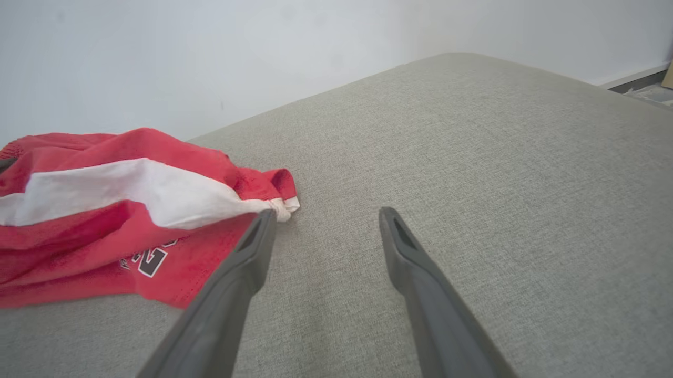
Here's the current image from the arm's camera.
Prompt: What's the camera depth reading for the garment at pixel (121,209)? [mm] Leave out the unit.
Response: 178

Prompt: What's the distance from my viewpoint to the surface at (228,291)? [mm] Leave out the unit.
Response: 73

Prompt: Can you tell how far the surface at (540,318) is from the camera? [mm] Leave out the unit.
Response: 126

